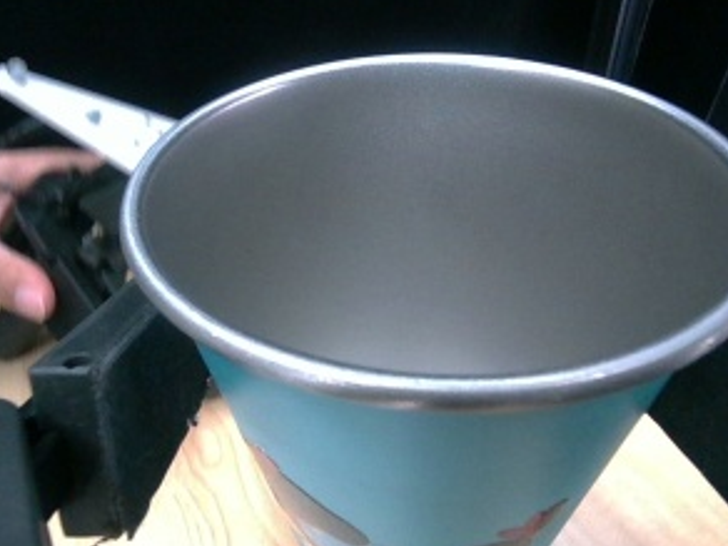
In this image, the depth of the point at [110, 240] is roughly 250 mm.
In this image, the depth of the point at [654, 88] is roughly 1326 mm.
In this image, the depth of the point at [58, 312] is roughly 236 mm.
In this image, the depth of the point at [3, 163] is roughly 259 mm.
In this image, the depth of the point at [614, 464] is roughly 241 mm.
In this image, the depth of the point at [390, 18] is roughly 1112 mm.
